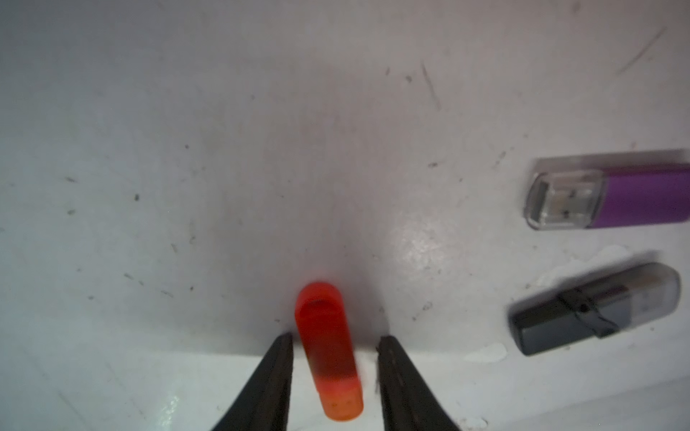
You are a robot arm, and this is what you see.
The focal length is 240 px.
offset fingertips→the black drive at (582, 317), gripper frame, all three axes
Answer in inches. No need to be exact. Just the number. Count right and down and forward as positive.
3, -1, 0

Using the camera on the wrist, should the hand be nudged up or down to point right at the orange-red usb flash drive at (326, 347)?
up

